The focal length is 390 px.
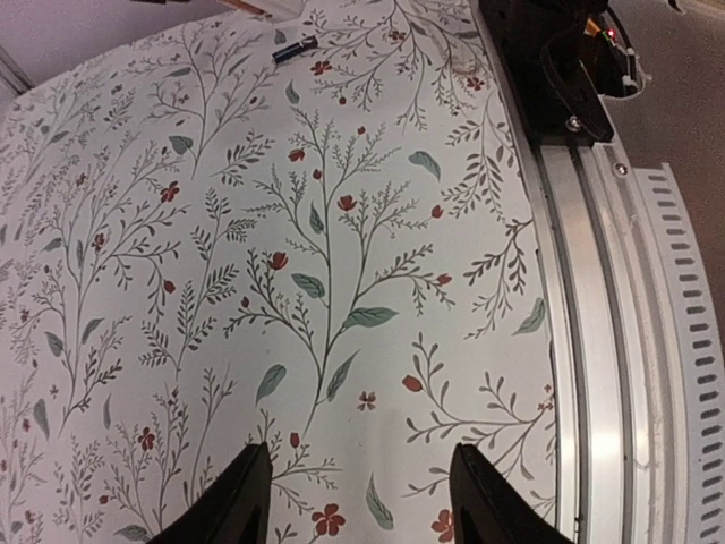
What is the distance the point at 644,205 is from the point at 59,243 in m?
0.467

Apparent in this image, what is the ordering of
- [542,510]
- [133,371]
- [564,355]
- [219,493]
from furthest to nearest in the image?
[133,371]
[564,355]
[542,510]
[219,493]

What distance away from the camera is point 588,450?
167 mm

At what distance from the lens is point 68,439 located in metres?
0.206

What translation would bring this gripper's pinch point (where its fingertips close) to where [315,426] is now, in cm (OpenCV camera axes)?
(-2.4, 3.3, 10.2)

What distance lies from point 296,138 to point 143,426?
226mm

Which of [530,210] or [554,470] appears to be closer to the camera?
[554,470]

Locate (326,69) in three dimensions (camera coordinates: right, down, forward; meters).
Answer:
(-0.028, -0.167, 0.298)

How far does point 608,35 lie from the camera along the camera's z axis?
26.7 cm

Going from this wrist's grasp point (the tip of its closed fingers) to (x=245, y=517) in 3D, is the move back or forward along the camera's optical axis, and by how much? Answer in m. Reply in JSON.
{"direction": "back", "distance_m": 0.021}

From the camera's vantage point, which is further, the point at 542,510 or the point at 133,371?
the point at 133,371

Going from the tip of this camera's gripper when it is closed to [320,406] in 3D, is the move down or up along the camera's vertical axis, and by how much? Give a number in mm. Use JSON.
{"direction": "down", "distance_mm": 23}

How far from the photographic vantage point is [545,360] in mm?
190

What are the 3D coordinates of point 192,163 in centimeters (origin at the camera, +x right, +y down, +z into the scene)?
(-13.2, -8.1, 27.9)

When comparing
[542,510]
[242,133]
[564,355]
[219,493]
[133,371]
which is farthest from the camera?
[242,133]

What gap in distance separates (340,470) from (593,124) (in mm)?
273

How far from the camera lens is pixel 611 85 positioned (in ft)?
0.842

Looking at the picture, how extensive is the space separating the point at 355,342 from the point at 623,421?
161 mm

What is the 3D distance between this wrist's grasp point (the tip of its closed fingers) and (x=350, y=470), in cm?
10.5

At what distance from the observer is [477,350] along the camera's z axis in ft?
0.650

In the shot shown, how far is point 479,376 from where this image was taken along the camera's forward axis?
0.632ft

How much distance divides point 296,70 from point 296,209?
0.474ft

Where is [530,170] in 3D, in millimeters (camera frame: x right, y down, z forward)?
(114, -64, 235)

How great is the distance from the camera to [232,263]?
239 millimetres

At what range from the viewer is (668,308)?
0.609 feet

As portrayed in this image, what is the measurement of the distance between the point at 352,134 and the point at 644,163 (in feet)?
0.718

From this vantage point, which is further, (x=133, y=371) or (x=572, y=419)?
(x=133, y=371)
